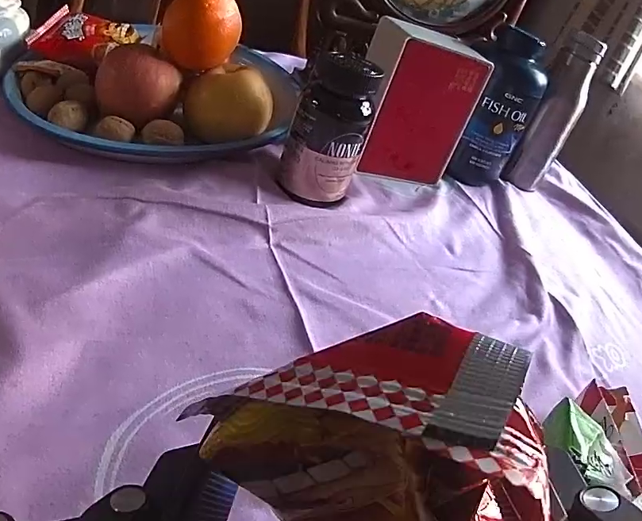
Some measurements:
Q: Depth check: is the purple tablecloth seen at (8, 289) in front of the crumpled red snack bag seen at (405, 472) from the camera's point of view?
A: No.
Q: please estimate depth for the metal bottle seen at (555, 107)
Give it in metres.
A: 0.510 metres.
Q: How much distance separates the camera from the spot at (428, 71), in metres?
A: 0.401 metres.
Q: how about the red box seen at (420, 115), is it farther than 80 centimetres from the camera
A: No.
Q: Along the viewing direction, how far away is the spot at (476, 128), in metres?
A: 0.471 metres.
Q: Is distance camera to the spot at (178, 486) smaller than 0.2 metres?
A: Yes.
